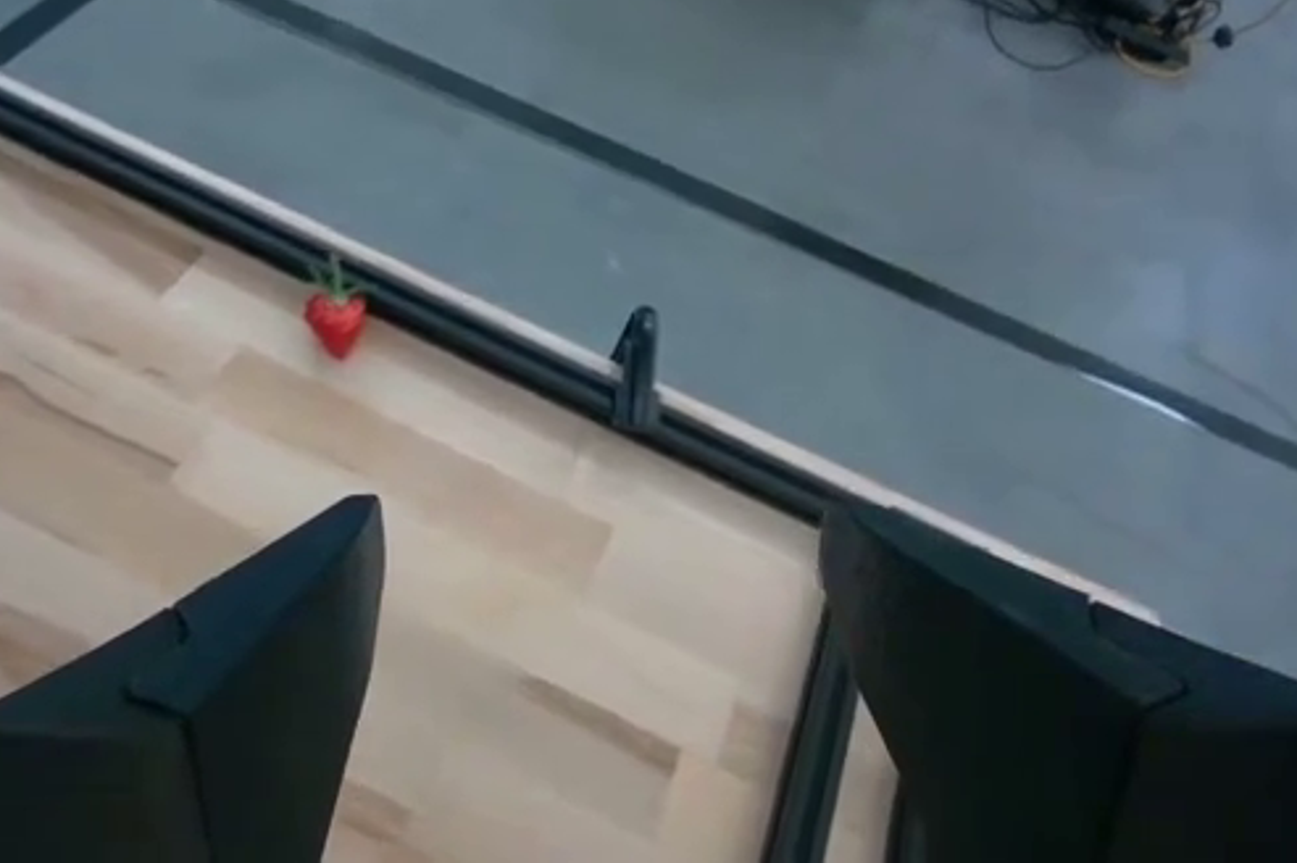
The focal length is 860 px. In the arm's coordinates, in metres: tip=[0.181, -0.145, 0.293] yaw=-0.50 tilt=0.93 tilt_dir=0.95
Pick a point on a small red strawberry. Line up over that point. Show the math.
Small red strawberry: at (335, 309)
Where the gripper would land: (465, 805)
Offset right in the image: about -0.084 m
Offset up in the image: about 0.237 m
Image right, in the arm's axes = (cos(yaw), sin(yaw)) = (cos(-0.50), sin(-0.50)) = (0.878, -0.479)
Image up, in the arm's axes = (-sin(yaw), cos(yaw)) = (0.479, 0.878)
Move = offset right * image right + offset up * image up = -0.084 * (0.878, -0.479) + 0.237 * (0.479, 0.878) = (0.040, 0.248) m
Target = tip + move = (0.181, -0.145) + (0.040, 0.248) = (0.221, 0.103) m
Distance to move = sqrt(0.040^2 + 0.248^2) = 0.251 m
Lined up to begin with (within 0.02 m)? 0.251 >= 0.02, so no
